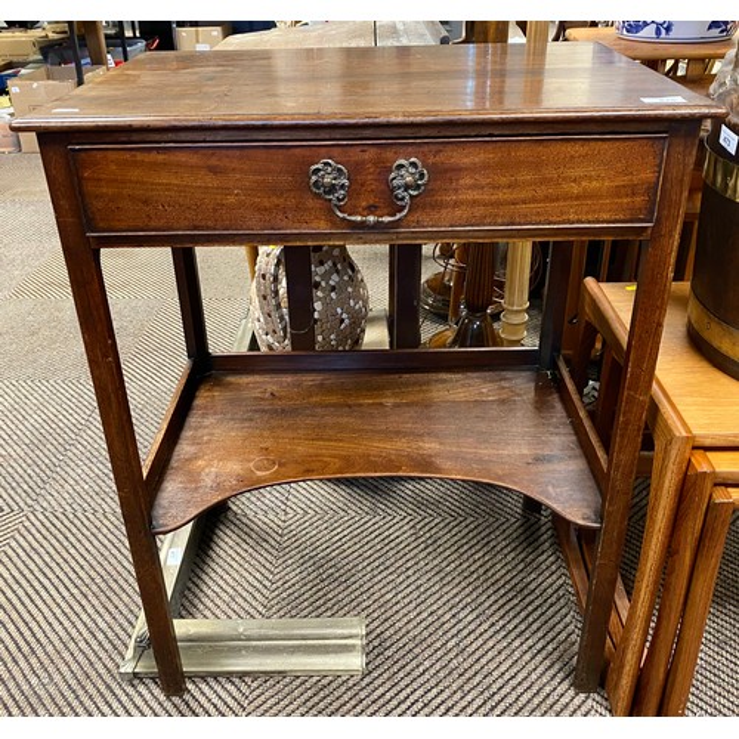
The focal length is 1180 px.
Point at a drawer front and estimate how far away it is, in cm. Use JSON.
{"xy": [368, 167], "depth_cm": 119.8}
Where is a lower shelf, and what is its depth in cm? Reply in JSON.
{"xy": [374, 436], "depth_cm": 153.7}
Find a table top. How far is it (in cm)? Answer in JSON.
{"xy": [368, 90], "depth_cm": 126.4}
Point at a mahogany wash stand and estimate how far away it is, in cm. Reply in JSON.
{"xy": [398, 197], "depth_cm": 120.4}
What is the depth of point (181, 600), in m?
1.675
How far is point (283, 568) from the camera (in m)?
1.738
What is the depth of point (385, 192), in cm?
120.9
